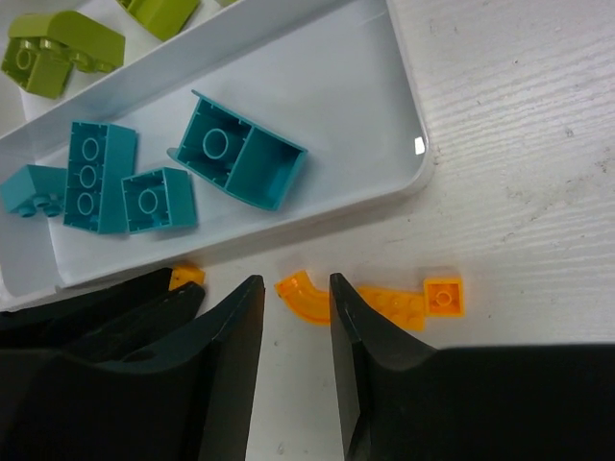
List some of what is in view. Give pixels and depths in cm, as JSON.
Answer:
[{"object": "small orange square", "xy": [442, 295], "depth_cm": 16.6}, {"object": "orange flat plate", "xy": [395, 303], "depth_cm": 17.2}]

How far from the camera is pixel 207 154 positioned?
165mm

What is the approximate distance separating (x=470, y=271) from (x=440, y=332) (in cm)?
3.2

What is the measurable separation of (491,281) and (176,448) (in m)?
0.147

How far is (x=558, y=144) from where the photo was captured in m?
0.154

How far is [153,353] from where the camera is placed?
7.5 centimetres

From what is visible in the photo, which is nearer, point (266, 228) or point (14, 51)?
point (266, 228)

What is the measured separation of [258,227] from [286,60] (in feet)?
0.288

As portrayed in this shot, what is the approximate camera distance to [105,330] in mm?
170

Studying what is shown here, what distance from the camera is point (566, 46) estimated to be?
15.1 cm

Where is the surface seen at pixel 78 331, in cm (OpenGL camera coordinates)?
(-11.0, -4.7, -17.8)

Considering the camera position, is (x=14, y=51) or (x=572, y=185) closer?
(x=572, y=185)

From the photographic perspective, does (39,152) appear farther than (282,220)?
Yes

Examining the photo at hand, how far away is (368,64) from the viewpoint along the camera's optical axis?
17.9cm

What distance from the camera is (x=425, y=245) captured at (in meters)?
0.176

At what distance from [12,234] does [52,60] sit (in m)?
0.114

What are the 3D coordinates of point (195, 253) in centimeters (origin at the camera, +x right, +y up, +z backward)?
(-6.5, -1.1, -21.5)

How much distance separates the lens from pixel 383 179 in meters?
0.179
